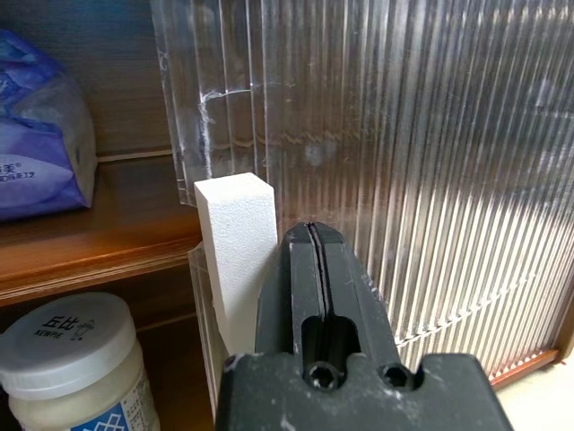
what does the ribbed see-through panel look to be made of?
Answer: It looks like clear plastic or acrylic.
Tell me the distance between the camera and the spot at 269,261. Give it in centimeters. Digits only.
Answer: 9.9
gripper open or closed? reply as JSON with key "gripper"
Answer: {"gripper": "closed"}
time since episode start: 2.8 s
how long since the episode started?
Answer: It has been 2.8 s since the episode started.
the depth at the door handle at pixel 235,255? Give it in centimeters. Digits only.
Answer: 9.6
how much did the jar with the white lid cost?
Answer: Can't tell from the photo.
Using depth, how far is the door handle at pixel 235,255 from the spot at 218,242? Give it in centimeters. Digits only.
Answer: 0.6
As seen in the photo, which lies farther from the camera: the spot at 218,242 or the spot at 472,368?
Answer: spot at 218,242
